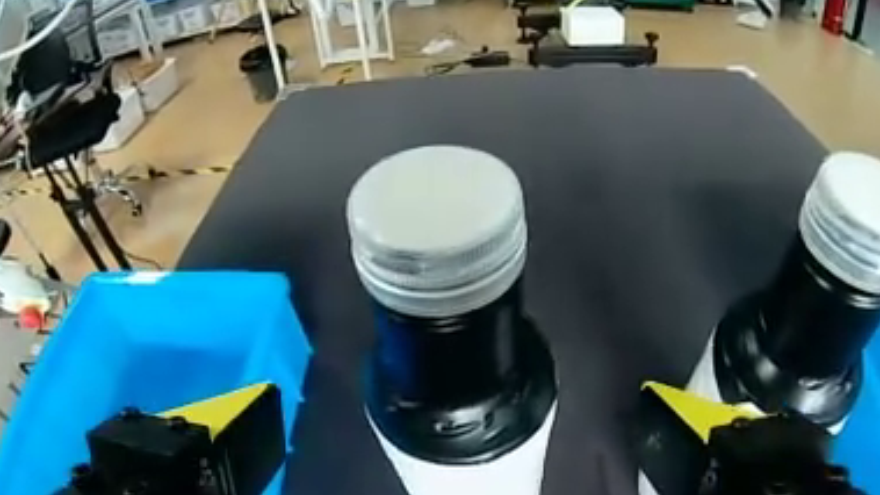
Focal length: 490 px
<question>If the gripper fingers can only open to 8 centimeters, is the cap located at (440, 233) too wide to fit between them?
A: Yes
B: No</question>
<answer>B</answer>
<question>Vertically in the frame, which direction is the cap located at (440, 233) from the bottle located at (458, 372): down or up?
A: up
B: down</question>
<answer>A</answer>
